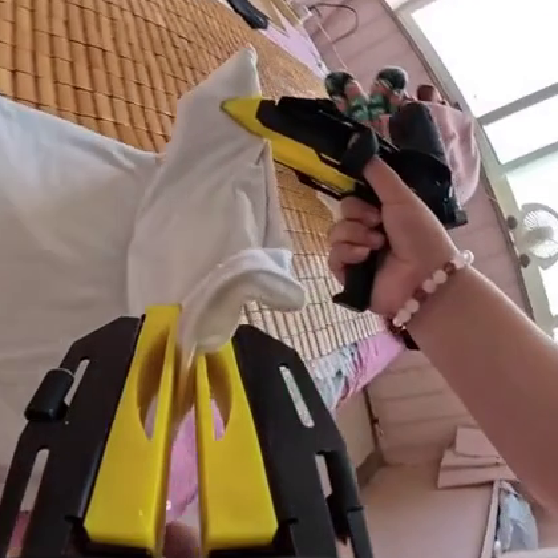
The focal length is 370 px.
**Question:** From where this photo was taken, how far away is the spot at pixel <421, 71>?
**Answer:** about 1.78 m

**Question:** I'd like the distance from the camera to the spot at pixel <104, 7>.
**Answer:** about 0.45 m

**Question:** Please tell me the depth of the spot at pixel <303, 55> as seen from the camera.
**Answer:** about 1.26 m

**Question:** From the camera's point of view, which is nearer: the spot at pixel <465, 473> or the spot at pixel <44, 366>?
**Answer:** the spot at pixel <44, 366>

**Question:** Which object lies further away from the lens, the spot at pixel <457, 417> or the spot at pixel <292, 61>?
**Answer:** the spot at pixel <457, 417>

